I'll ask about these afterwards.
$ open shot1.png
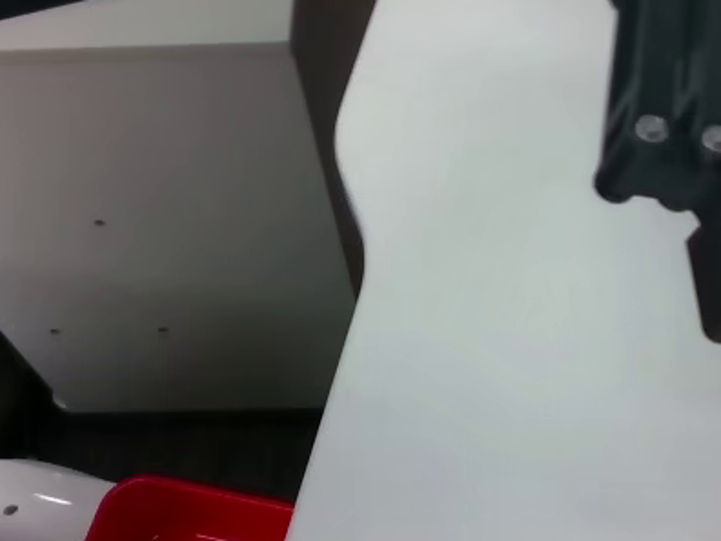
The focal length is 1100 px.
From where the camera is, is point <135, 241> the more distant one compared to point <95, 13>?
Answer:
yes
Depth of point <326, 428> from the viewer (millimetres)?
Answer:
297
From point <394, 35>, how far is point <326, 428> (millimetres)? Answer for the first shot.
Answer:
141
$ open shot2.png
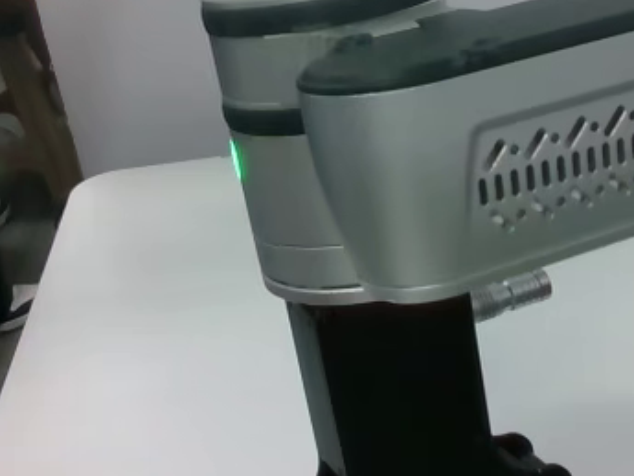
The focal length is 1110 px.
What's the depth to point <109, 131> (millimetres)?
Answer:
784
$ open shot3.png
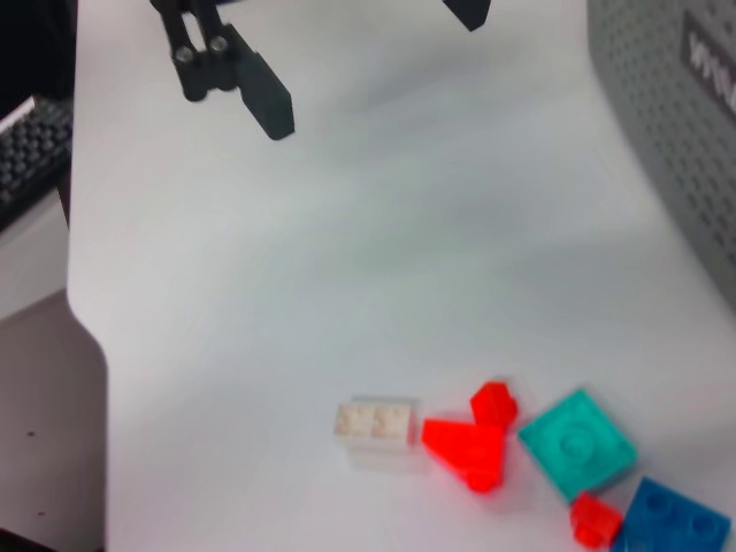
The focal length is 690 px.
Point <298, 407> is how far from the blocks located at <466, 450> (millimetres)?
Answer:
81
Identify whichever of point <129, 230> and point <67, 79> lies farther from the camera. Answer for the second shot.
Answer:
point <67, 79>
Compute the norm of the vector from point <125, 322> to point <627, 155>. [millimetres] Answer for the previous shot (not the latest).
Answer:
383
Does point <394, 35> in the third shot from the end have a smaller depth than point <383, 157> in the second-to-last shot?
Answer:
no
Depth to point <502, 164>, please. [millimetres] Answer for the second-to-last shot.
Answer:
212
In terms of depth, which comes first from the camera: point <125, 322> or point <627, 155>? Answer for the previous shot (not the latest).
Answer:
point <627, 155>
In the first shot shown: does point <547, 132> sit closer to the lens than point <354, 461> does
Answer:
no
